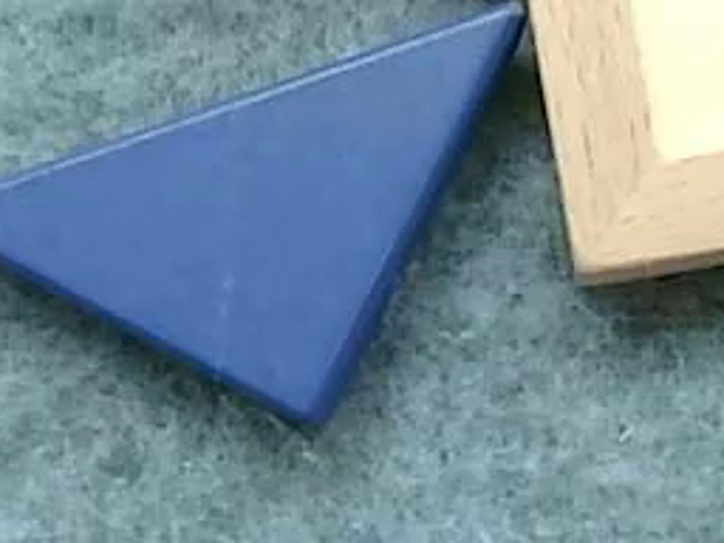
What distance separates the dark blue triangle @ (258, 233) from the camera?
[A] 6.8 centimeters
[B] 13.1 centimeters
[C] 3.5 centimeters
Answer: B
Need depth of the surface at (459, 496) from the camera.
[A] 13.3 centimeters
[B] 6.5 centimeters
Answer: A
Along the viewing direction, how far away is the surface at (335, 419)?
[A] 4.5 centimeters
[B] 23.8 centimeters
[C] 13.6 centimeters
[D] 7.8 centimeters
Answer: C
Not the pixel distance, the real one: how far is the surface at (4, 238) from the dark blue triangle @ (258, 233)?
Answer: 2.6 centimeters
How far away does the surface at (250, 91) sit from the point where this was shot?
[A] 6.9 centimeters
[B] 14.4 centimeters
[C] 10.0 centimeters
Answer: B
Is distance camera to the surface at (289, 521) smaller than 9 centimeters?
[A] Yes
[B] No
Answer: B
